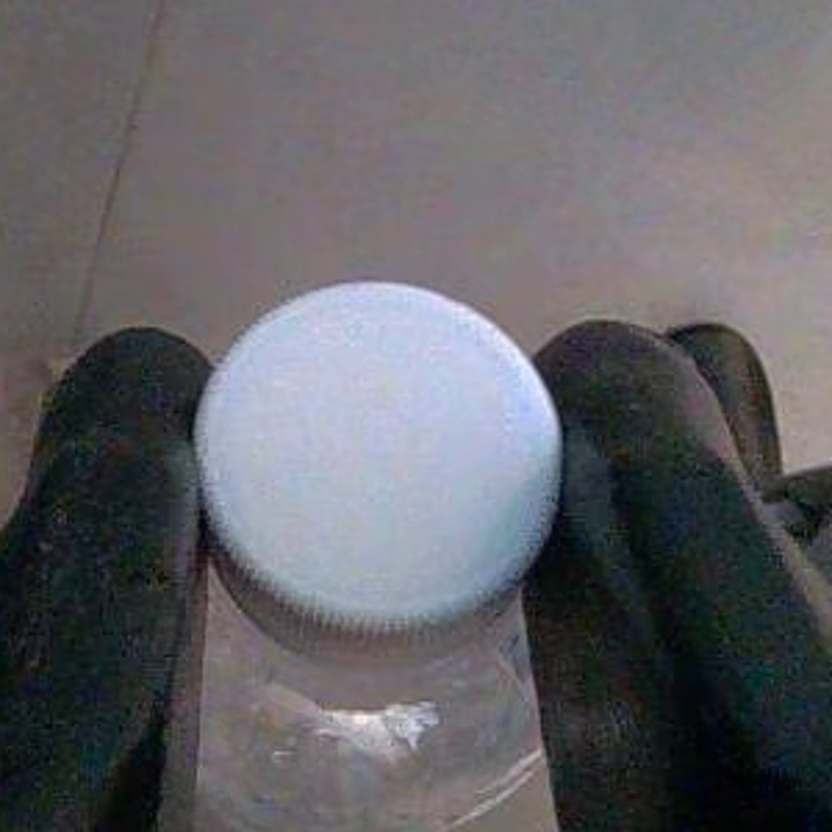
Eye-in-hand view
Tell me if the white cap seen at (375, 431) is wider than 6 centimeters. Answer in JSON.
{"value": false}
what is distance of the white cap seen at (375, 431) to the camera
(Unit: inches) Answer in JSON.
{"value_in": 3.4}
